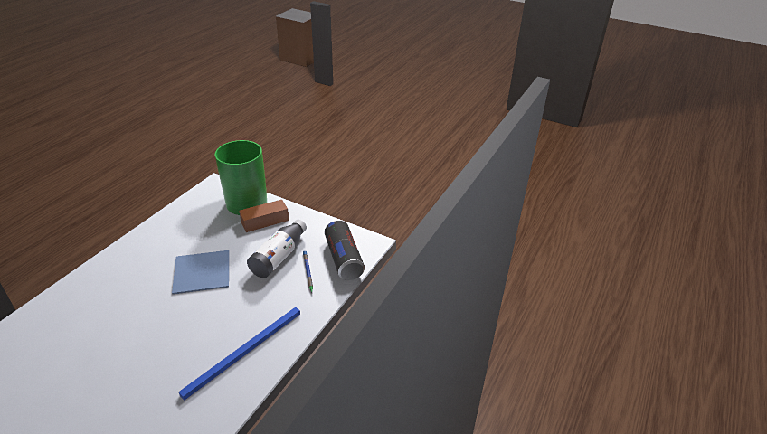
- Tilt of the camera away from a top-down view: 52°
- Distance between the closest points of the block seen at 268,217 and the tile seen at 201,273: 7cm
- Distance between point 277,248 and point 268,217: 13cm
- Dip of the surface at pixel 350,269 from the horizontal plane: 90°
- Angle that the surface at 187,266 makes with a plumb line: 90°
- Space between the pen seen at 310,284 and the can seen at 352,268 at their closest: 5cm
